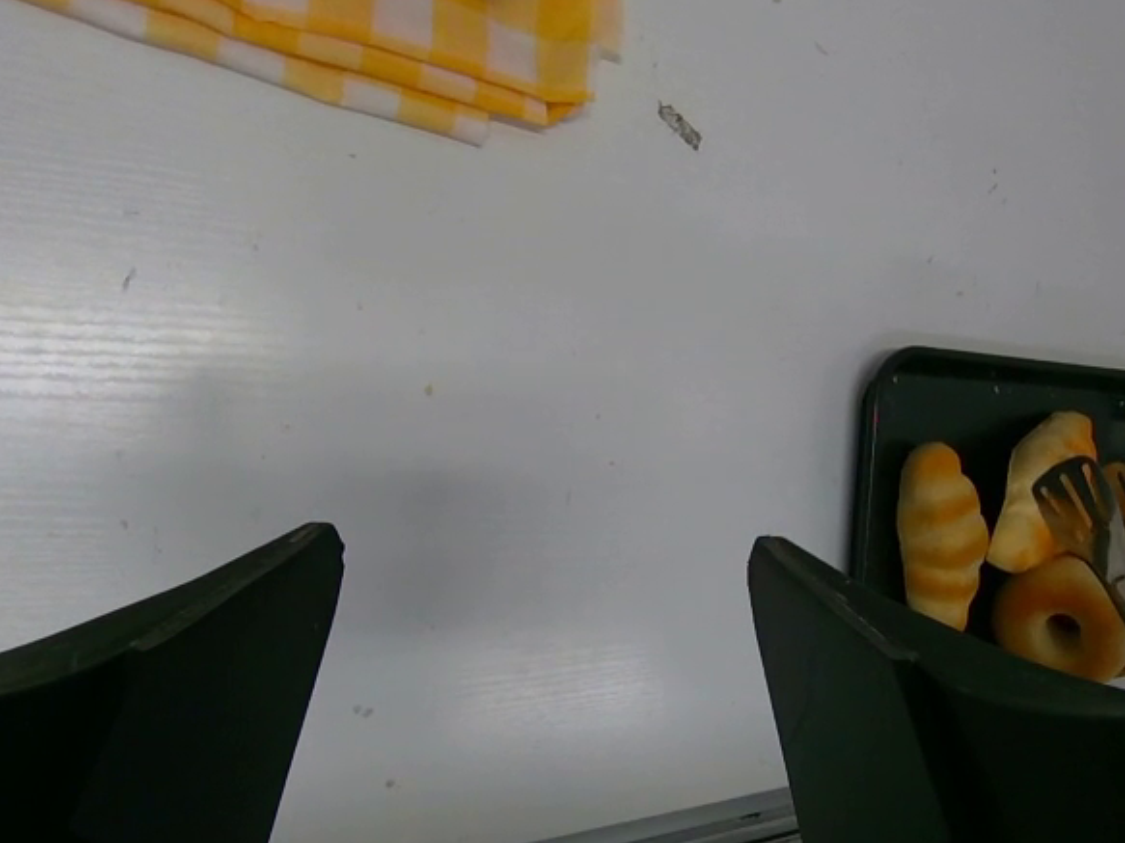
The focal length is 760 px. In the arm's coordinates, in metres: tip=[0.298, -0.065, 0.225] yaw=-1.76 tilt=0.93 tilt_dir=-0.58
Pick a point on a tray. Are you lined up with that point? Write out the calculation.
Tray: at (880, 407)
Where the gripper would land if lowered straight down: (342, 477)
Offset right in the image ~ 0.328 m
Offset up in the image ~ 0.035 m
Image right, in the arm's axes = (cos(yaw), sin(yaw)) = (cos(-1.76), sin(-1.76)) = (-0.188, -0.982)
Image up, in the arm's axes = (-sin(yaw), cos(yaw)) = (0.982, -0.188)
Move = offset right * image right + offset up * image up = 0.328 * (-0.188, -0.982) + 0.035 * (0.982, -0.188) = (-0.027, -0.329) m
New position = tip + move = (0.298, -0.065) + (-0.027, -0.329) = (0.271, -0.394) m
Distance to move = sqrt((-0.027)**2 + (-0.329)**2) = 0.330 m
Lined up (within 0.02 m)? 0.330 >= 0.02, so no
